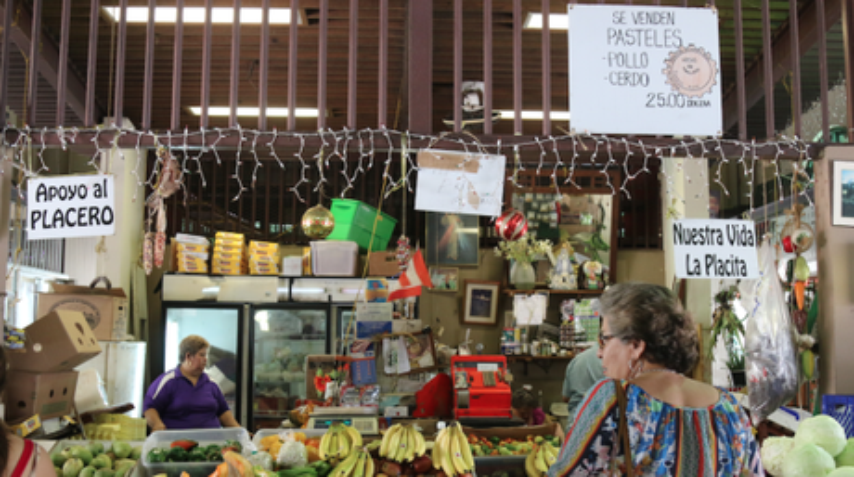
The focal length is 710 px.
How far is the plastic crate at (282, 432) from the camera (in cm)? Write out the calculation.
Edges: (251, 440), (326, 429)
True size ≈ 40.2 cm
Size in the image = √((326 − 251)² + (440 − 429)²) = 76 px
Depth = focal length × true size / size in the image = 710 × 40.2 / 76 = 375.6 cm
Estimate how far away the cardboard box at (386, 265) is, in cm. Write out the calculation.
Edges: (368, 269), (401, 269)
True size ≈ 33.4 cm
Size in the image = 401 − 368 = 33 px
Depth = focal length × true size / size in the image = 710 × 33.4 / 33 = 718.6 cm
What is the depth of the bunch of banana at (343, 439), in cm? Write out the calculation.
Edges: (319, 443), (362, 443)
True size ≈ 21.0 cm
Size in the image = 362 − 319 = 43 px
Depth = focal length × true size / size in the image = 710 × 21.0 / 43 = 346.7 cm
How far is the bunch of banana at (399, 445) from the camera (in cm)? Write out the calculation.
Edges: (378, 448), (426, 448)
True size ≈ 22.8 cm
Size in the image = 426 − 378 = 48 px
Depth = focal length × true size / size in the image = 710 × 22.8 / 48 = 337.2 cm
